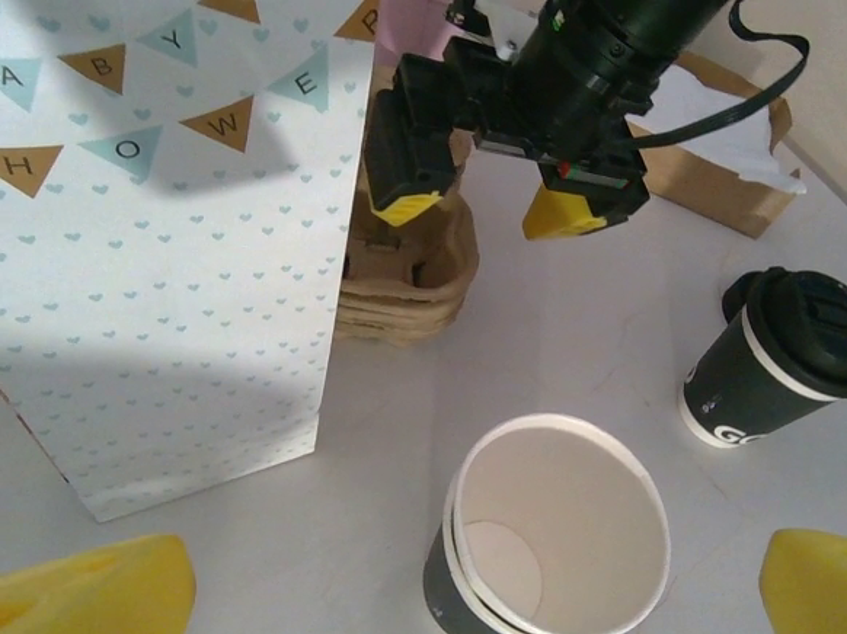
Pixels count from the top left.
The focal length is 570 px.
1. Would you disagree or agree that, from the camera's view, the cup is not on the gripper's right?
disagree
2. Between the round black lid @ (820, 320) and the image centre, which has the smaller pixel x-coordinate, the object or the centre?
the centre
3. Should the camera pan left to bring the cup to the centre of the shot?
no
